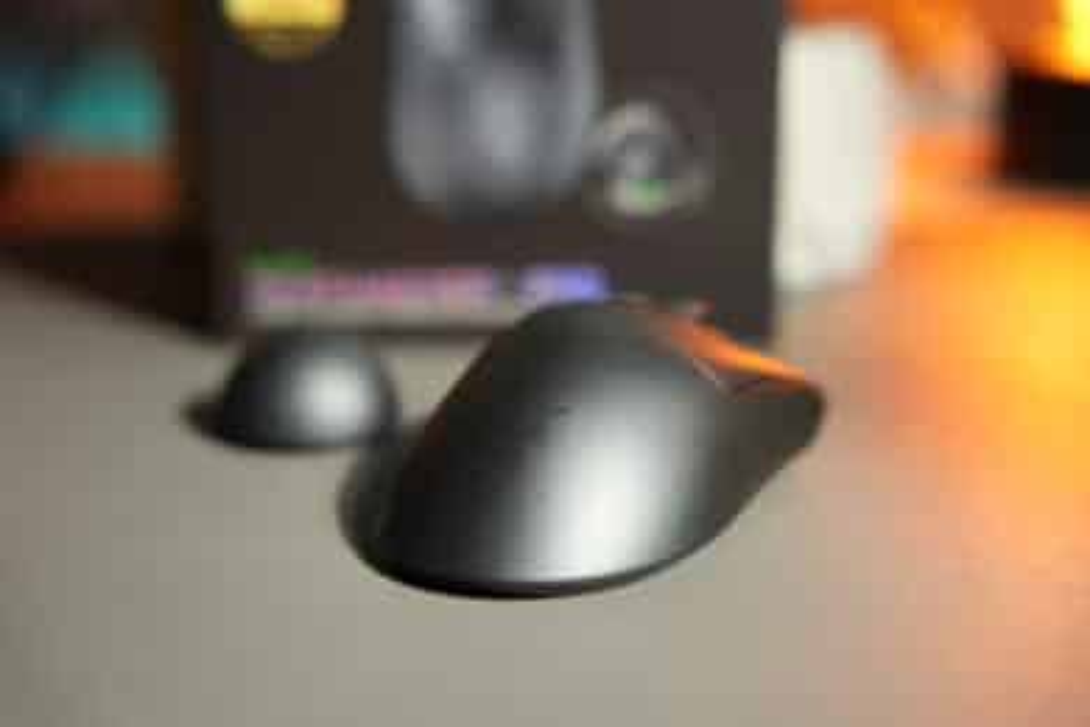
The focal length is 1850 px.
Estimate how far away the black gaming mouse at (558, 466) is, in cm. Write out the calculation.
Edge pixels: (378, 454), (797, 454)
True size ≈ 9.5 cm
Size in the image = 797 - 378 = 419 px
Distance from the camera = focal length * true size / size in the image = 1850 * 9.5 / 419 = 41.9 cm
